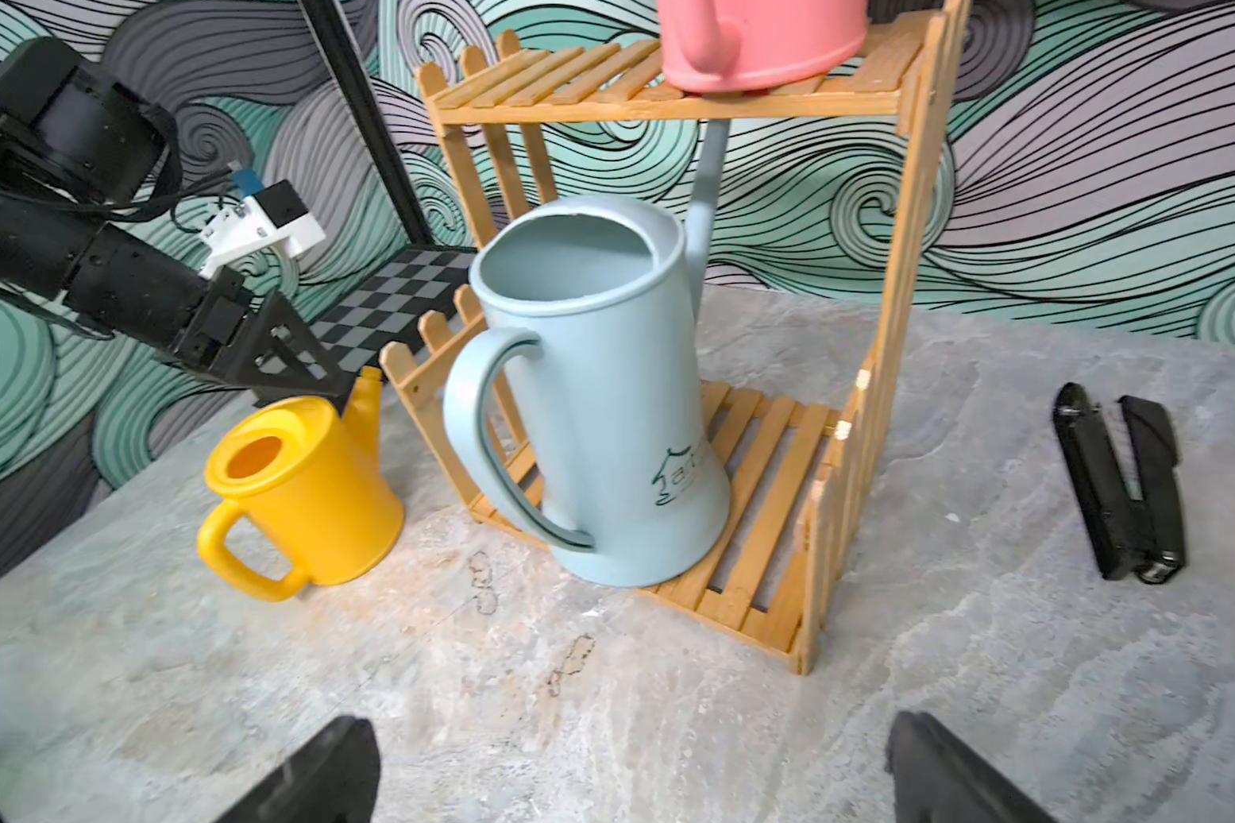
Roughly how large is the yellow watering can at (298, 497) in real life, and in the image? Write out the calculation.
Real size ≈ 14.2 cm
Endpoints: (272, 404), (324, 585)
Size in the image = √((324 - 272)² + (585 - 404)²) = 188 px
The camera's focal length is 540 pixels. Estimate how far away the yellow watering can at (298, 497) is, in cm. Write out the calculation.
Distance from the camera = focal length · real size / size in the image = 540 · 14.2 / 188 = 40.8 cm
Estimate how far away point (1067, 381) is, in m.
0.44
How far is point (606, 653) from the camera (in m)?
0.36
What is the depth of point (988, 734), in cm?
29.3
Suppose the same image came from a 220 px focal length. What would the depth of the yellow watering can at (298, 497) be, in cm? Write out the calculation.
Distance from the camera = focal length · real size / size in the image = 220 · 14.2 / 188 = 16.6 cm
